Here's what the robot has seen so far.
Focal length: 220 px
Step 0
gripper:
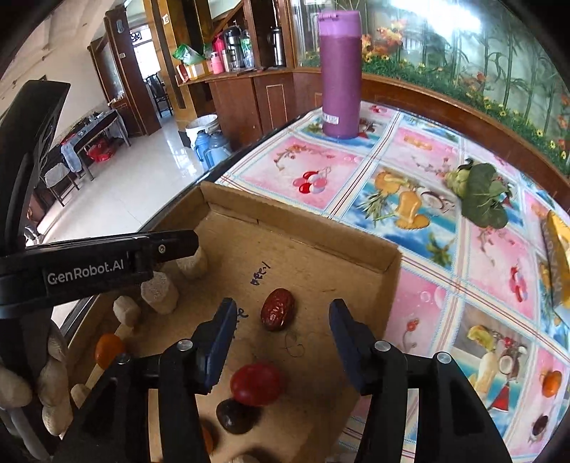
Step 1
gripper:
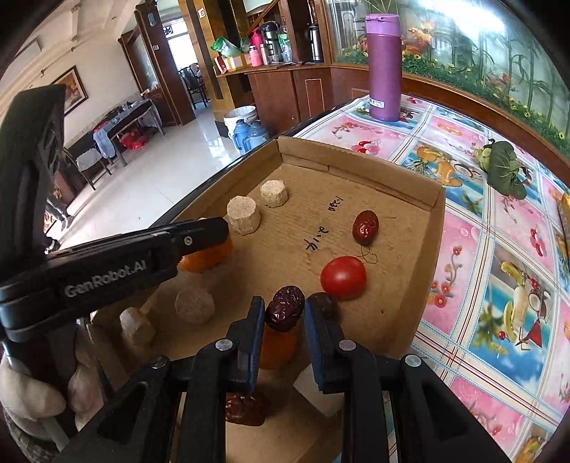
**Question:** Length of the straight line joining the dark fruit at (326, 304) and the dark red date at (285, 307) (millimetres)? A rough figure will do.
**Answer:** 31mm

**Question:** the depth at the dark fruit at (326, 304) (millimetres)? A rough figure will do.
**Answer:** 134mm

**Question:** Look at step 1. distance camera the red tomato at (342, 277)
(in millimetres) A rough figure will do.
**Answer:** 138mm

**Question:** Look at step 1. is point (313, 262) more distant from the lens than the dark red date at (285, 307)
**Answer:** yes

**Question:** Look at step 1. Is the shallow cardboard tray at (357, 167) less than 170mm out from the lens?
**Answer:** no

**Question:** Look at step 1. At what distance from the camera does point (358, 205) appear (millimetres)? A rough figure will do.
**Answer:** 206mm

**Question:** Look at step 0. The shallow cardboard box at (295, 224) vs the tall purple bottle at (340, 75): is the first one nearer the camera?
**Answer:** yes

